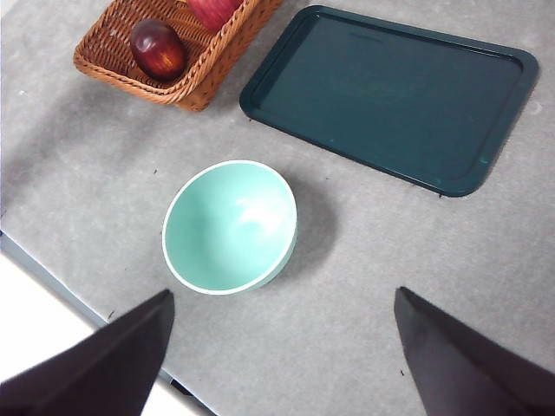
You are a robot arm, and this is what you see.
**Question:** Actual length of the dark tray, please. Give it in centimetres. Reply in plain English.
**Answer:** Approximately 27.1 centimetres.

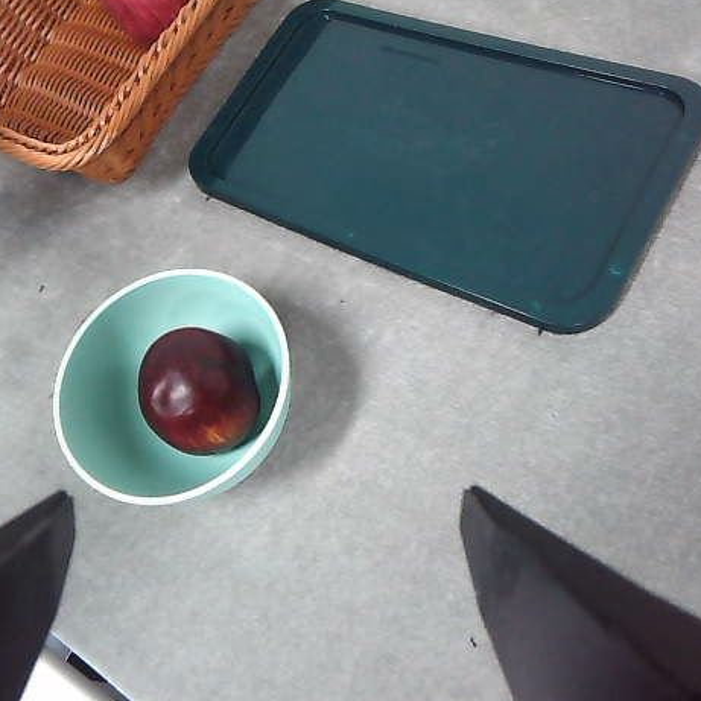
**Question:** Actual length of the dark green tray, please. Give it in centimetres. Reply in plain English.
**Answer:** Approximately 27.1 centimetres.

